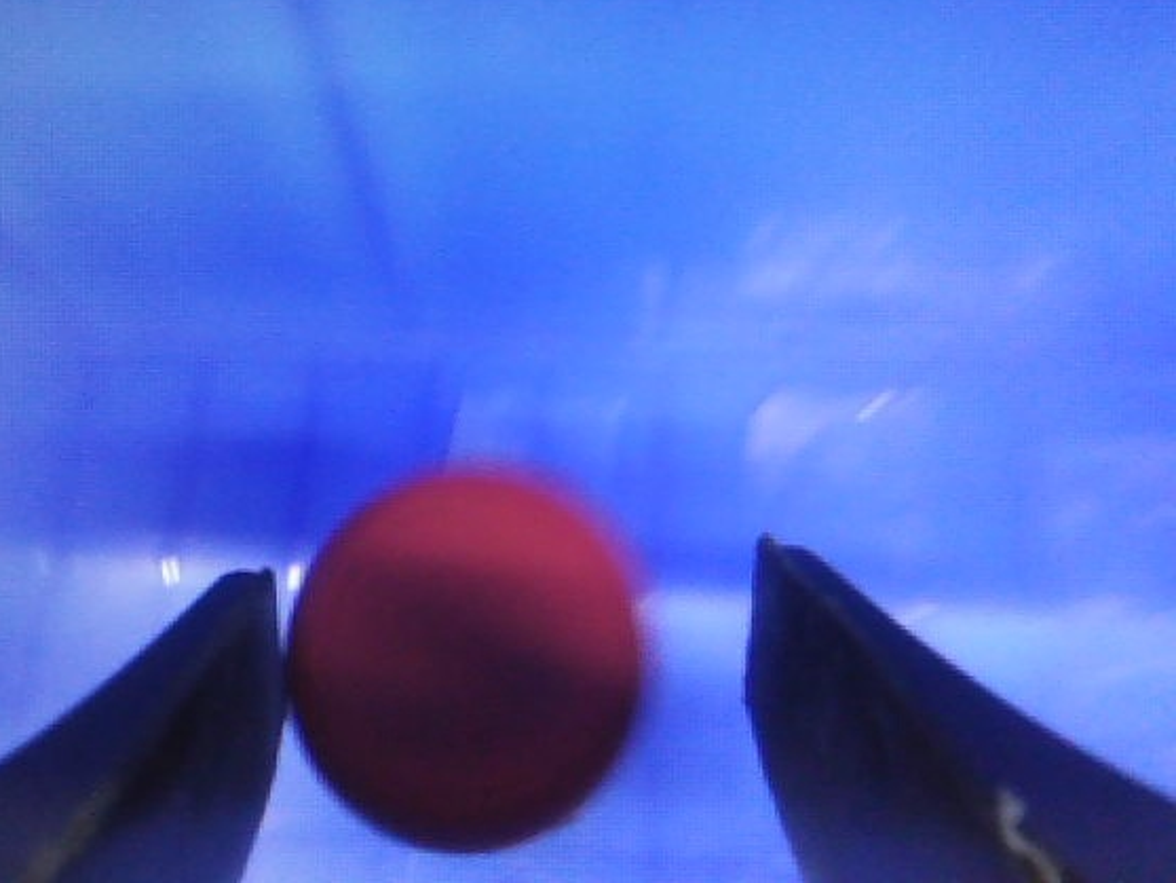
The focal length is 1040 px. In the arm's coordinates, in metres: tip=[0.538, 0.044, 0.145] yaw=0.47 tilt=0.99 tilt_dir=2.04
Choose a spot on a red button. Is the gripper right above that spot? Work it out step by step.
Red button: pixel (465, 658)
Where the gripper would land: (520, 637)
Offset right in the picture ≈ -0.006 m
Offset up in the picture ≈ -0.005 m
Picture right, in the arm's axes = (cos(yaw), sin(yaw)) = (cos(0.47), sin(0.47)) = (0.892, 0.453)
Picture up, in the arm's axes = (-sin(yaw), cos(yaw)) = (-0.453, 0.892)
Move = offset right · picture right + offset up · picture up = -0.006 · (0.892, 0.453) + (-0.005) · (-0.453, 0.892) = (-0.003, -0.007) m
New position = tip + move = (0.538, 0.044) + (-0.003, -0.007) = (0.535, 0.037) m
Distance to move = √((-0.003)² + (-0.007)²) = 0.008 m
Lined up (within 0.02 m)? 0.008 < 0.02, so yes
